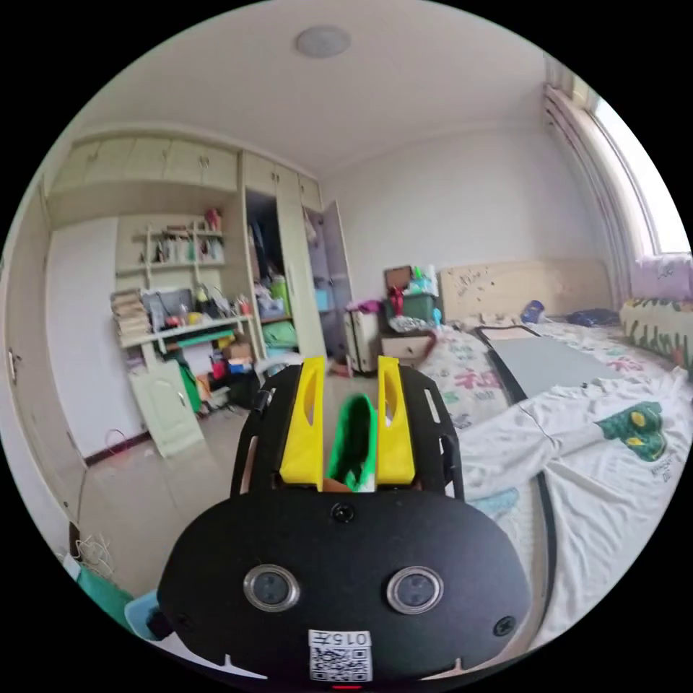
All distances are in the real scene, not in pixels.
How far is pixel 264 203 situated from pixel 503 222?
3.619m

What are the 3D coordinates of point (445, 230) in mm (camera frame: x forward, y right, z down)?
(2499, 1412, -1830)

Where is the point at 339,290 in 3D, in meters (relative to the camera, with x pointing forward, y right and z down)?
(3.487, -0.200, -1.119)

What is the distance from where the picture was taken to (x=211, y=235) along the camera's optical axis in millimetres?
2328

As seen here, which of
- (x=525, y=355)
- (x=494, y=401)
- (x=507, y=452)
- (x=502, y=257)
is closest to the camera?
(x=507, y=452)

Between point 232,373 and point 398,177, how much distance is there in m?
3.941

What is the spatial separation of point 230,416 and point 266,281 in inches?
77.19

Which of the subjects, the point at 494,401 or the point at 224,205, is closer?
the point at 494,401

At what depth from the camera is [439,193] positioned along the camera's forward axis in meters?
2.357

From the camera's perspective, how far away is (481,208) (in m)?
2.131

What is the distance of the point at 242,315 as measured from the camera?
95.65 inches

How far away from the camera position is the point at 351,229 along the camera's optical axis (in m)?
3.183

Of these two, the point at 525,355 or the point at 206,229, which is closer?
the point at 525,355

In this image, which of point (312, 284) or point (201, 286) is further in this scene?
point (312, 284)

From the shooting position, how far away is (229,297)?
8.507 ft

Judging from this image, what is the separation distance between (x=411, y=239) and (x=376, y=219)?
0.707m

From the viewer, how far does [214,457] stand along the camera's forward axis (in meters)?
1.557

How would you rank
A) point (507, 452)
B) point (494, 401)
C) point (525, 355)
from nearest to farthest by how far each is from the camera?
point (507, 452)
point (494, 401)
point (525, 355)

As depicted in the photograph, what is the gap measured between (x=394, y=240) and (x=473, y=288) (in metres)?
1.423

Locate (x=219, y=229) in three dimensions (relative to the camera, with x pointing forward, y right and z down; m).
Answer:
(2.426, -2.052, -1.936)

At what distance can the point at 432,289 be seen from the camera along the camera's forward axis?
8.687ft

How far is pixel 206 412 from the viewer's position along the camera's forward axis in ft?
7.481

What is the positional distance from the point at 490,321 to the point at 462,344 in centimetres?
81.2
